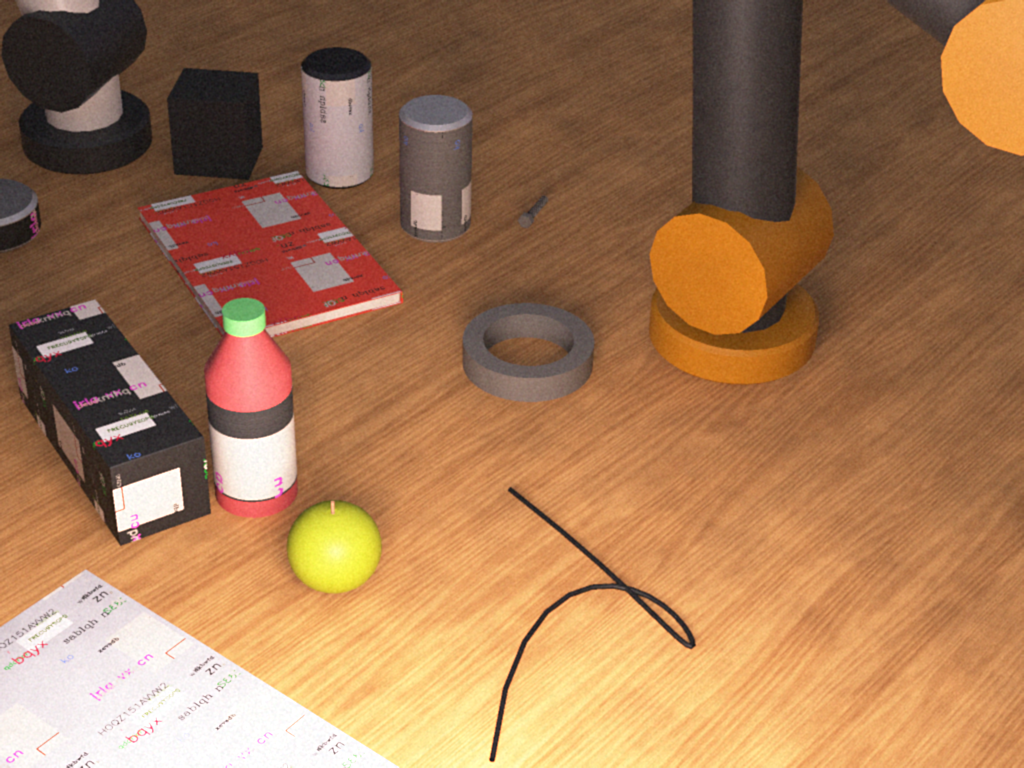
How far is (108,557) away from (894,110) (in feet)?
3.314

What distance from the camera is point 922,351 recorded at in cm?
155.2

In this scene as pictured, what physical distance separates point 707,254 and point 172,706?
560 mm

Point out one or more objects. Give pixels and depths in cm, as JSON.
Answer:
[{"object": "bolt", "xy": [532, 213], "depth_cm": 170.3}, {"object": "bottle", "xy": [250, 415], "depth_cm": 129.6}]

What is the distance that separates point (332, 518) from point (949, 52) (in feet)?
1.726

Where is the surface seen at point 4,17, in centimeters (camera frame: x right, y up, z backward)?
(-57.2, 41.3, -203.8)

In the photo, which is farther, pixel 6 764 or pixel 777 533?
pixel 777 533

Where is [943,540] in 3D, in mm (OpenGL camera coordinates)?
(322, -117, -1352)

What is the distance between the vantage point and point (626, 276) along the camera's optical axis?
5.368 ft

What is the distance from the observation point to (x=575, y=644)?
1252 millimetres

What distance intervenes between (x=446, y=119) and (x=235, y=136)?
0.238 metres

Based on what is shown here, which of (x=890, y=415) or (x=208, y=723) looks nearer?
(x=208, y=723)

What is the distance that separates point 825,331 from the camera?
61.93 inches

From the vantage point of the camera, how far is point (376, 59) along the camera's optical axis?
197.8 centimetres

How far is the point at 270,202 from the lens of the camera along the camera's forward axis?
170.1 centimetres

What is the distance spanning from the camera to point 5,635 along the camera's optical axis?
124.4 cm

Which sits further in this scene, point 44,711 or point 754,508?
point 754,508

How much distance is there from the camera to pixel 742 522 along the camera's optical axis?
1363 millimetres
